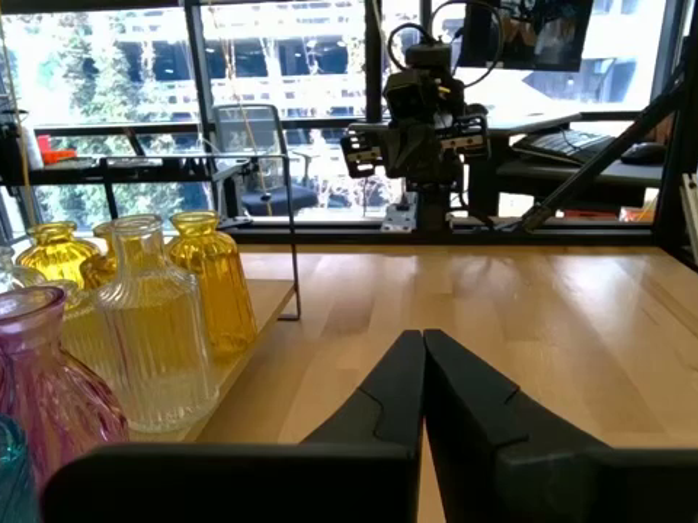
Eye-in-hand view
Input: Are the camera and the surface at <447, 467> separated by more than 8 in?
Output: Nope.
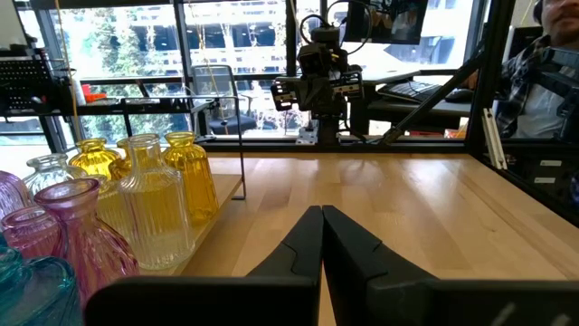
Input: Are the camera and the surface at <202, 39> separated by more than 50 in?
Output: Yep.
